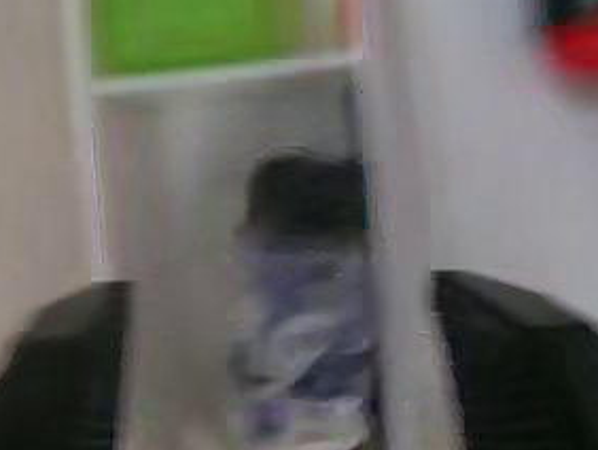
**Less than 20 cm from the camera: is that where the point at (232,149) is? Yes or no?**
yes

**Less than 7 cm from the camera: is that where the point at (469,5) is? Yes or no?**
no

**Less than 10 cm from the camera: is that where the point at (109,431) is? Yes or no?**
yes

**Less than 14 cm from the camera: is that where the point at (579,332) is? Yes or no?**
yes

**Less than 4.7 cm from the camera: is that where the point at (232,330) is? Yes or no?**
no

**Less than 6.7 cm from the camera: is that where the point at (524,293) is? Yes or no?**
no

